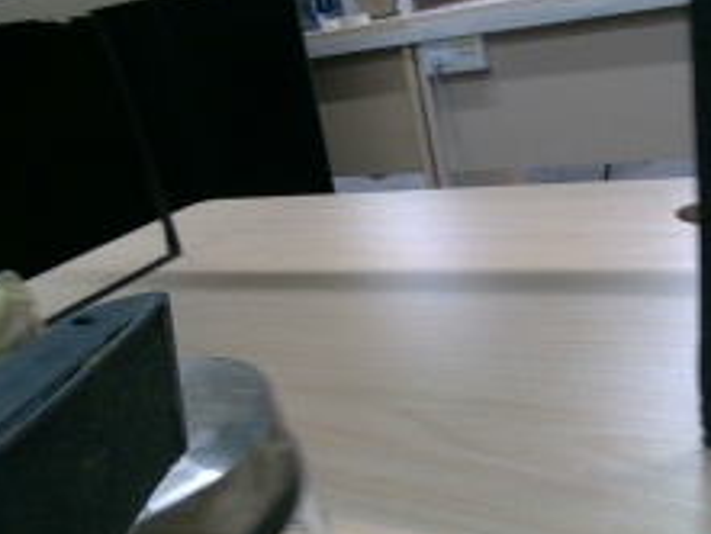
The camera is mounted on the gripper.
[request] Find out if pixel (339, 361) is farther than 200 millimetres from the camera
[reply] Yes
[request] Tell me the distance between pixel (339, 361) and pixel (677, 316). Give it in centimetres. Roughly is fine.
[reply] Approximately 17 centimetres
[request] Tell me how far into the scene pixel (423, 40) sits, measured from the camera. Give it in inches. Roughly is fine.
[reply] Approximately 70 inches
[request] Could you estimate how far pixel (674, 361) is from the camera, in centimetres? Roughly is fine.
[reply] Approximately 29 centimetres
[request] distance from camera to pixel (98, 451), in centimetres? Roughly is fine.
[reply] Approximately 8 centimetres
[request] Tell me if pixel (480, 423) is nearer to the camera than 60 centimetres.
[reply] Yes
